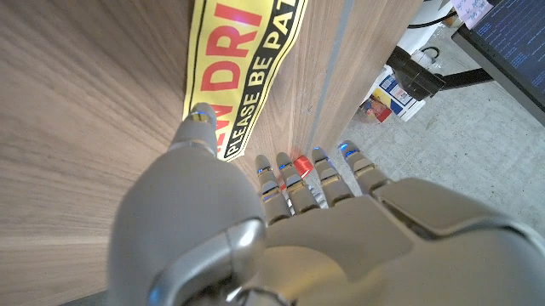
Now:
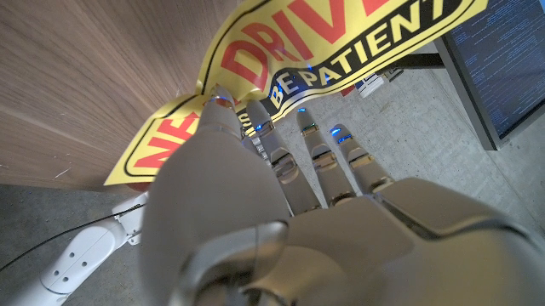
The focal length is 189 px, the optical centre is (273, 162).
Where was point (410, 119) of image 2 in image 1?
[466, 129]
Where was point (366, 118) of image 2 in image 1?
[412, 139]
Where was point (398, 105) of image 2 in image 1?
[446, 118]
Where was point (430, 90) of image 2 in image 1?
[482, 93]
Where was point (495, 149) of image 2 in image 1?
out of view
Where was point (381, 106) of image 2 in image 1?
[426, 123]
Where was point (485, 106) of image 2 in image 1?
out of view
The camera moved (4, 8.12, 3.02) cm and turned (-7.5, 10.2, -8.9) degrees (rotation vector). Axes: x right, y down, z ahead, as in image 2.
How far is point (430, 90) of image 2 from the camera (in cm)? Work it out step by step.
Same point in image 1: (482, 93)
Lens distortion: small, but non-square pixels can throw off triangulation
Depth ≈ 123.5 cm
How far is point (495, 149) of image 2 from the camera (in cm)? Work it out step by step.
Same point in image 1: out of view, so can't triangulate
Depth ≈ 43.3 cm
